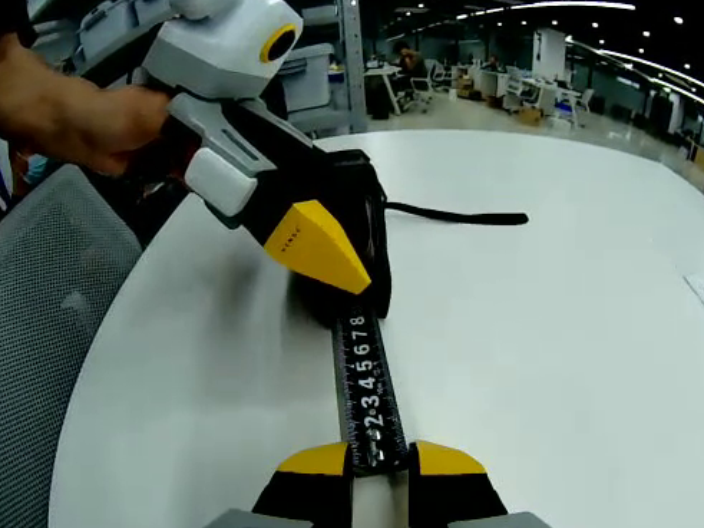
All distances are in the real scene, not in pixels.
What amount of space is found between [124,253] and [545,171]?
556mm

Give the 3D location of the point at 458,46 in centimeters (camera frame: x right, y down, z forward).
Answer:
(180.3, -412.0, 433.7)

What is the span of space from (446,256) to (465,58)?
6.074m

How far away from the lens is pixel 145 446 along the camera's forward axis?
123mm

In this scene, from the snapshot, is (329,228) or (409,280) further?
(409,280)

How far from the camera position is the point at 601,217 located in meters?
0.257

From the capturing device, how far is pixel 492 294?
0.187m

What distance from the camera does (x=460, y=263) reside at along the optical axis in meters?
0.216

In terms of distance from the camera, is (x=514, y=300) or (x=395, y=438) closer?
(x=395, y=438)

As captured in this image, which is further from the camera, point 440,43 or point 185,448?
point 440,43

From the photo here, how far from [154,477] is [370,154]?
440mm

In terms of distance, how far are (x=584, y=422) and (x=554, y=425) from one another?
20mm

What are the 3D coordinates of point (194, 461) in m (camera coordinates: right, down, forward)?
(-0.087, 0.099, 0.119)

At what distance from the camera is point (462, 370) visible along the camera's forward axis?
5.79 inches

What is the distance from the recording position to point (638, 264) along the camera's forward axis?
19.3 centimetres

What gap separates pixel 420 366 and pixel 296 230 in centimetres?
9.5

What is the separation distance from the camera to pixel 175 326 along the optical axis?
0.198 meters

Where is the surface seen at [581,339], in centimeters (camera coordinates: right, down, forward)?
(14.4, 4.5, 14.8)

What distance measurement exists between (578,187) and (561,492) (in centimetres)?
37.7

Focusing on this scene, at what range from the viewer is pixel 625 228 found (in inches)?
9.38

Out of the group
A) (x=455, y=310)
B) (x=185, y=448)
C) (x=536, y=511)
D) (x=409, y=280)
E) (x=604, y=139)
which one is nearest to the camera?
(x=536, y=511)

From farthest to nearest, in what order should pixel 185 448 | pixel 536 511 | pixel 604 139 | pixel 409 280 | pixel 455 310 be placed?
1. pixel 604 139
2. pixel 409 280
3. pixel 455 310
4. pixel 185 448
5. pixel 536 511

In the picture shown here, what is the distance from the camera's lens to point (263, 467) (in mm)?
117
